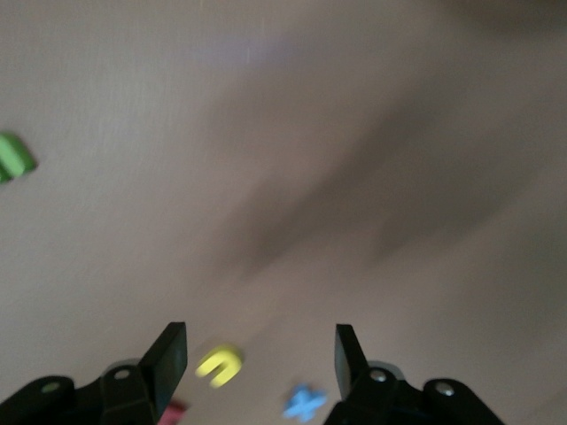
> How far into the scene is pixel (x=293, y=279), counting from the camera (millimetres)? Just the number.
228
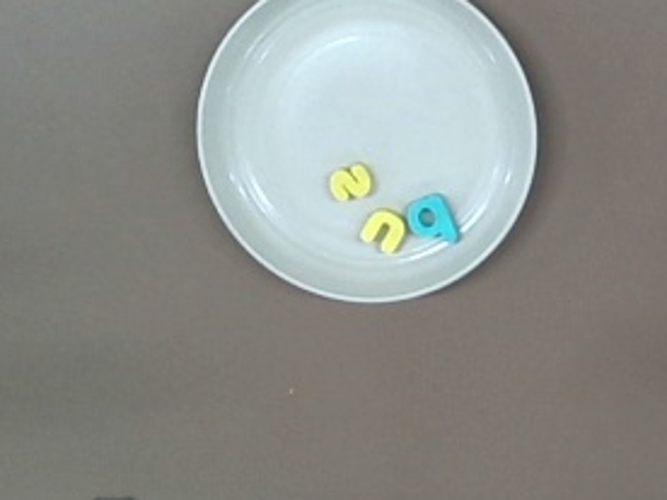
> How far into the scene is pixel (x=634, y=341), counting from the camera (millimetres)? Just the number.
573
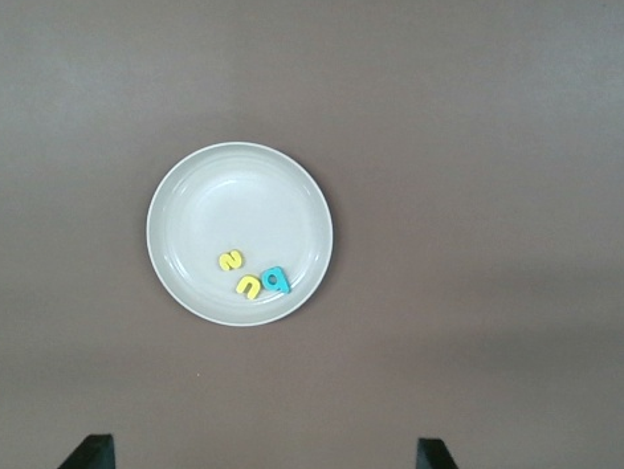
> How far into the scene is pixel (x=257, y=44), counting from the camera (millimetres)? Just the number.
540
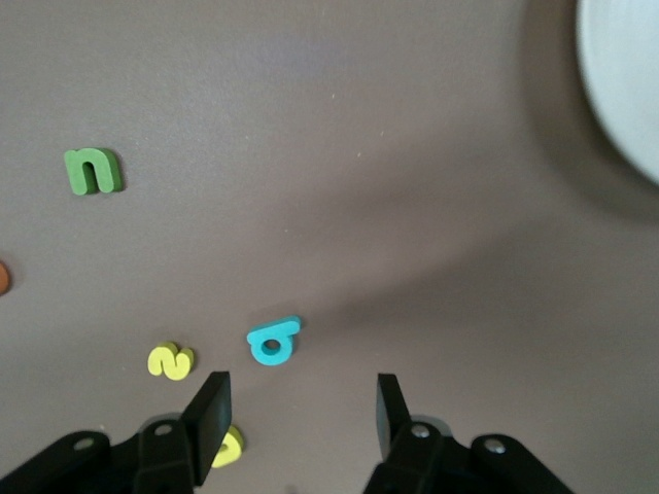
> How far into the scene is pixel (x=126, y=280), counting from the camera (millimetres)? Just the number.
233
